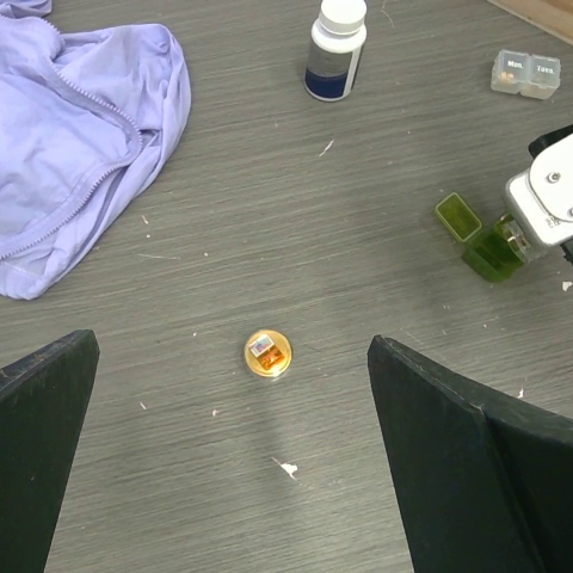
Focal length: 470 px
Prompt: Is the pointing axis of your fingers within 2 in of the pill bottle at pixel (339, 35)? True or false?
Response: false

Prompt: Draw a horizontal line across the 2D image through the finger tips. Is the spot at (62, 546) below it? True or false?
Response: true

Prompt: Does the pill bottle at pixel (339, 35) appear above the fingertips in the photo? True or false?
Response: true

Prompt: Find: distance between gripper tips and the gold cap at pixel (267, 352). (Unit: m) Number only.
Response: 0.216

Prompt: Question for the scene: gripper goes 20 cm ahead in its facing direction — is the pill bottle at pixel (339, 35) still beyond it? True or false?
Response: true

